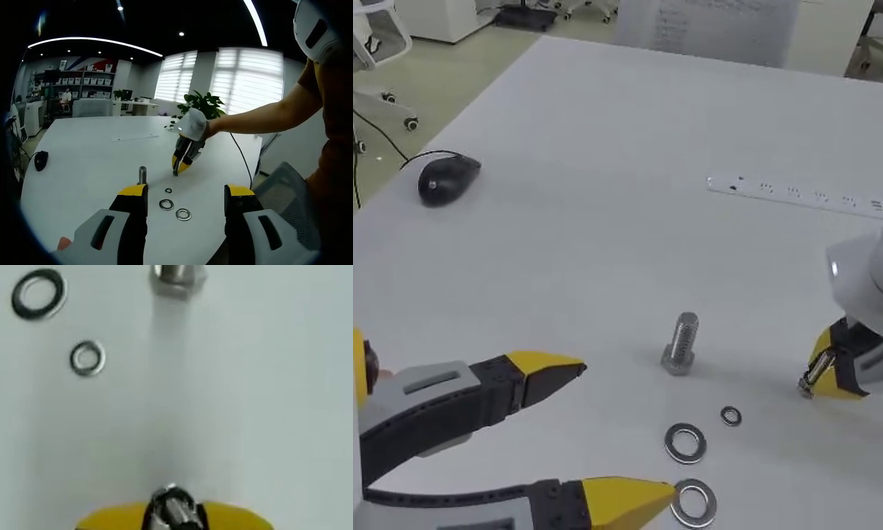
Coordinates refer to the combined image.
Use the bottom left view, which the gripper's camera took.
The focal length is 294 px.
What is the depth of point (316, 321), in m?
0.171
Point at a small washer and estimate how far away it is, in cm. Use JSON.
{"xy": [85, 357], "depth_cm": 15.1}
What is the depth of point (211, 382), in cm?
15.3
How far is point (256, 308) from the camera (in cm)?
16.8
